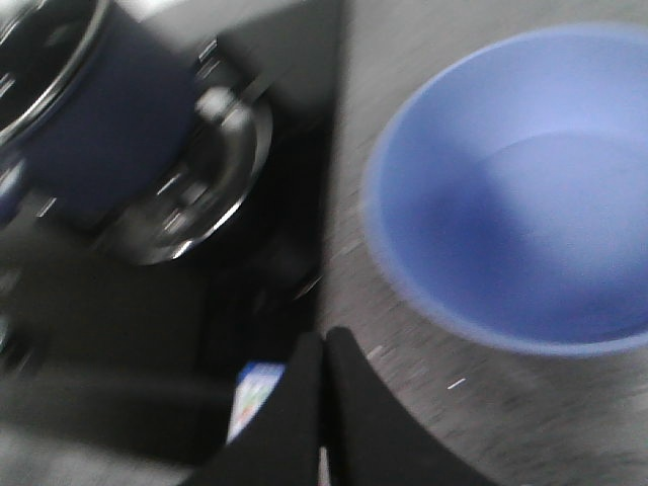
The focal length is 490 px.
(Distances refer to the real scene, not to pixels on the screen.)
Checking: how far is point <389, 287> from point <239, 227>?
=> The Euclidean distance from point <389, 287> to point <239, 227> measures 0.133 m.
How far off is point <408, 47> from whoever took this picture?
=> Point <408, 47> is at a depth of 0.370 m.
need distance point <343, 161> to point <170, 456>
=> The 3D distance between point <343, 161> and point <170, 456> comes to 0.221 m.
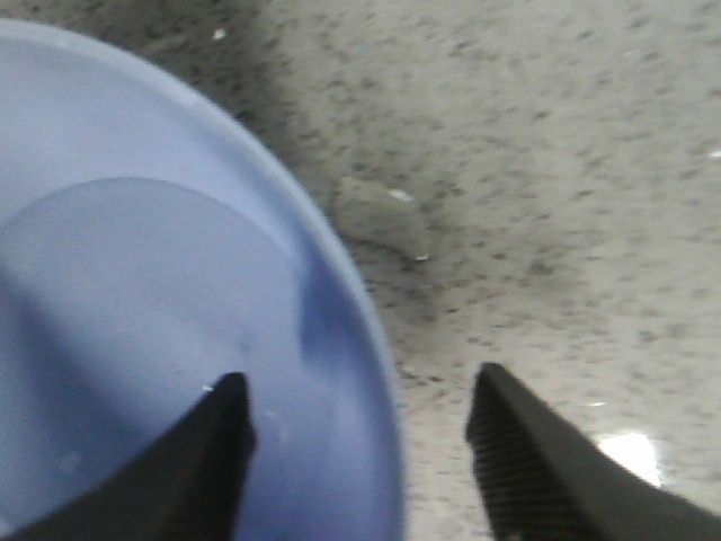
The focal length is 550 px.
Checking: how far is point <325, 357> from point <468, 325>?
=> The Euclidean distance from point <325, 357> to point <468, 325> measures 0.043 m.
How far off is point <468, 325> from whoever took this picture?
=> Point <468, 325> is at a depth of 0.157 m.
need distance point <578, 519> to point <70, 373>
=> The 3D distance between point <578, 519> and point <70, 373> comes to 0.155 m.
